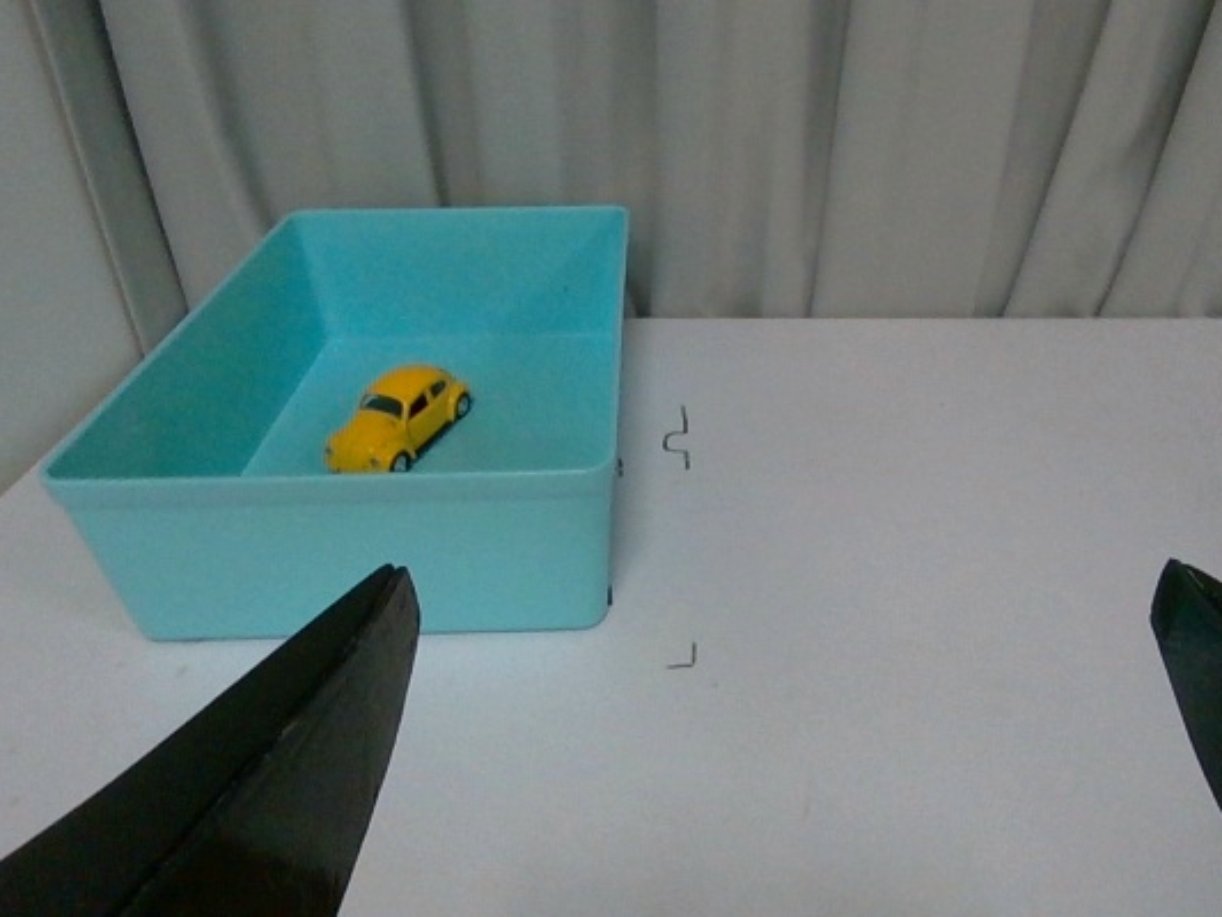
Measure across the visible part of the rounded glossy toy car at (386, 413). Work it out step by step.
Actual size ~ 4.6 cm
Edge pixels: (364, 391), (422, 450)
Apparent size = sqrt((422 - 364)**2 + (450 - 391)**2) = 83 px
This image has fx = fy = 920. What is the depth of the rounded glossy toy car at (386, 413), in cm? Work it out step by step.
Distance from the camera = focal length * actual size / apparent size = 920 * 4.6 / 83 = 51.0 cm
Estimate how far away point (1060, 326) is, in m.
0.72
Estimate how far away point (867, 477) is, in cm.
54.1
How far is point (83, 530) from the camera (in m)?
0.37
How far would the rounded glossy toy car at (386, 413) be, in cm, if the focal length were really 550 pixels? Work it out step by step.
Distance from the camera = focal length * actual size / apparent size = 550 * 4.6 / 83 = 30.5 cm
